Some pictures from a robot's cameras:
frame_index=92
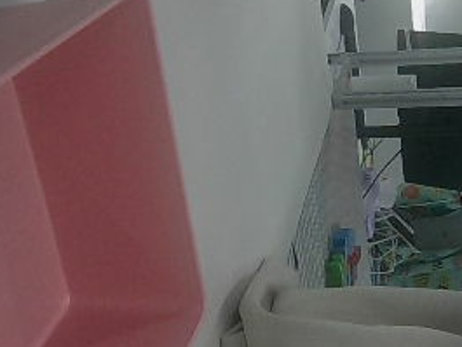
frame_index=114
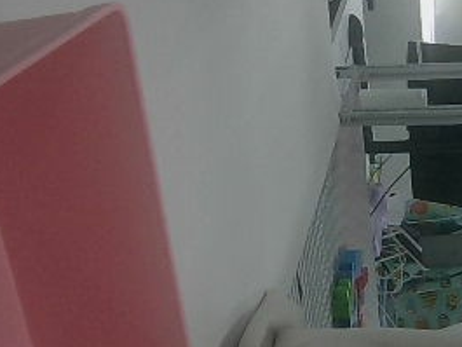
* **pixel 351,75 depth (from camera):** 1.862 m
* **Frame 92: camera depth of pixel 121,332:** 0.561 m
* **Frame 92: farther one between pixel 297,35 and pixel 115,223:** pixel 297,35
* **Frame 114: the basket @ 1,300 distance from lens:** 0.479 m
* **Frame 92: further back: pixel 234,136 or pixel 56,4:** pixel 234,136
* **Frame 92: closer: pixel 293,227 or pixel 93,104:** pixel 93,104
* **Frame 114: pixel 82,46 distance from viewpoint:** 0.410 m
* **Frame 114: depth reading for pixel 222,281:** 0.878 m
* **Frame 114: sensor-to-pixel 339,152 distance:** 1.639 m
